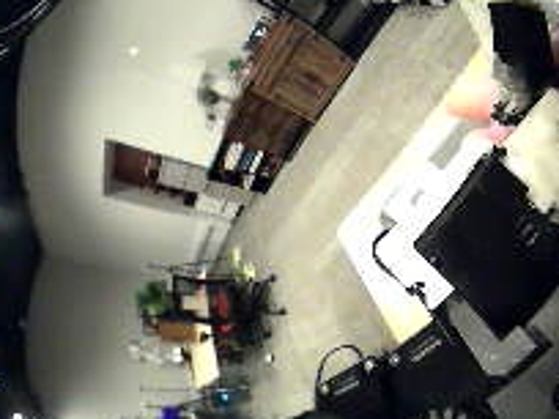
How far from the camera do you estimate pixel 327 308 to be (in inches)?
57.91

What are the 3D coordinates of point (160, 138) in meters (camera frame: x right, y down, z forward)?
(-1.388, -0.775, 2.132)

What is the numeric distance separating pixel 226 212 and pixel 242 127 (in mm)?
1660

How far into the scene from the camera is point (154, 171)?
2673mm

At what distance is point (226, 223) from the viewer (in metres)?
3.482

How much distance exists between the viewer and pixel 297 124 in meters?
2.130

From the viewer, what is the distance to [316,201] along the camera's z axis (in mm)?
1833

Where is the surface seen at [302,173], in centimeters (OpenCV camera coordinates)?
(23.9, -37.1, 212.3)

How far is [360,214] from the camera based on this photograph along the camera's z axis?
49.4 cm

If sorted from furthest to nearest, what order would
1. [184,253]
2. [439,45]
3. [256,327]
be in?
[184,253], [256,327], [439,45]

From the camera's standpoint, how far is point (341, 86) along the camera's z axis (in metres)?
1.830

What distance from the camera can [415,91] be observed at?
42.18 inches

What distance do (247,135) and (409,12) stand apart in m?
2.060

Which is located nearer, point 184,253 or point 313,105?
point 313,105

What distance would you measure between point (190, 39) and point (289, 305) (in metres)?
2.707

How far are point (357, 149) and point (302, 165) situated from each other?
758 mm

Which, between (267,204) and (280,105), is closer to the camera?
(280,105)

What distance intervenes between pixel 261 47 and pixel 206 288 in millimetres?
2510

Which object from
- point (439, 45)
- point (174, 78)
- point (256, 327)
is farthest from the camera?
point (256, 327)

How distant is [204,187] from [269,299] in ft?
5.424

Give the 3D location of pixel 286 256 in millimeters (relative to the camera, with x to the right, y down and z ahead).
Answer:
(62, 473, 2078)

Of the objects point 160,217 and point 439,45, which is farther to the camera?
point 160,217

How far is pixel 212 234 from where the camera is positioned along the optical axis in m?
3.568
